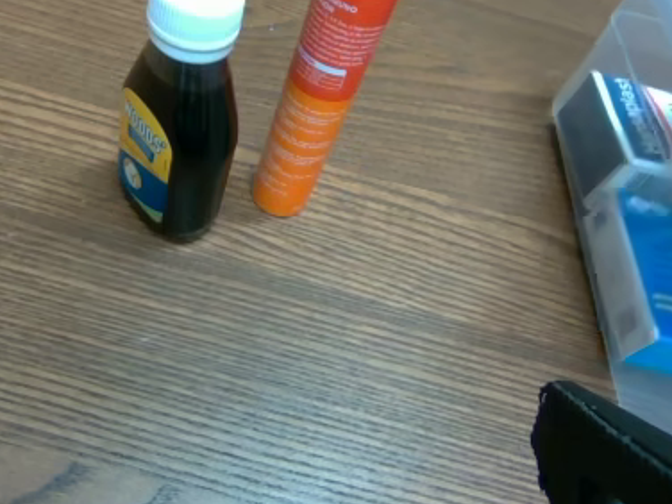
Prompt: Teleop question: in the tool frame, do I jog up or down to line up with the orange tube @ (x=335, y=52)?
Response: up

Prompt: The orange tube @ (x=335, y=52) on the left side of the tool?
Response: no

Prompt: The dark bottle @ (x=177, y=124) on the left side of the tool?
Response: yes

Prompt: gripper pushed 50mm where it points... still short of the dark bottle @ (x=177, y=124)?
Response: yes

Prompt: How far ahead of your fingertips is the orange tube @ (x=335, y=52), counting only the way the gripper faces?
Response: 0.130m

